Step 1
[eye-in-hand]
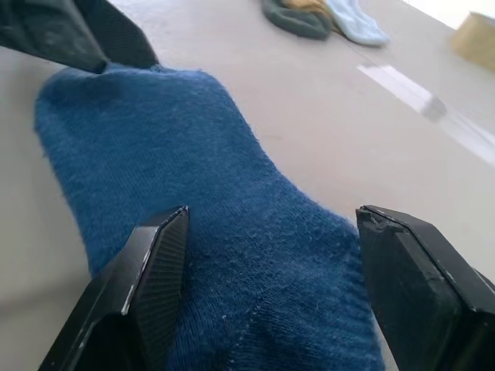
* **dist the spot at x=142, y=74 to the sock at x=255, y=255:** 3.7 inches
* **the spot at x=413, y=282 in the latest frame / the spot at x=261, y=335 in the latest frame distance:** 1.7 inches
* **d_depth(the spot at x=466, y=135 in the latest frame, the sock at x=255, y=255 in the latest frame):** 5.3 inches
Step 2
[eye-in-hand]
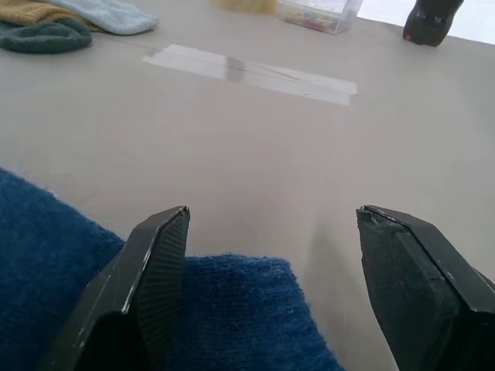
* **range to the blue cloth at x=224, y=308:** 3.5 inches
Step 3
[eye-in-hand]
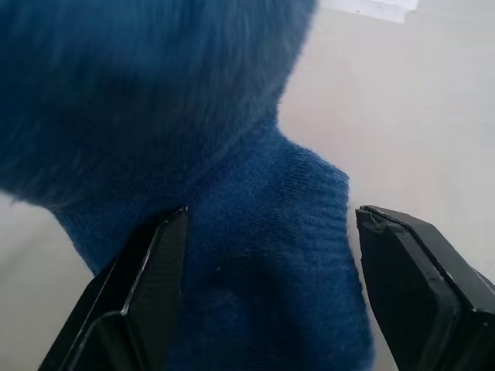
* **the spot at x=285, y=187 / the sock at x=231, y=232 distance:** 1.0 inches
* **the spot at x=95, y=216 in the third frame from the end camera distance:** 3.9 inches
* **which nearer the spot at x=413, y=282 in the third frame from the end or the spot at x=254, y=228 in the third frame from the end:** The spot at x=413, y=282 in the third frame from the end
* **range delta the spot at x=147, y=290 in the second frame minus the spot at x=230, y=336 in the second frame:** -0.9 inches
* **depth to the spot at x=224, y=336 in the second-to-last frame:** 3.3 inches
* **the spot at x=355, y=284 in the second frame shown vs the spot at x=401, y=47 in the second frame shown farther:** The spot at x=401, y=47 in the second frame shown
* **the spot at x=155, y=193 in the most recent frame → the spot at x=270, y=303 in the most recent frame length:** 1.8 inches
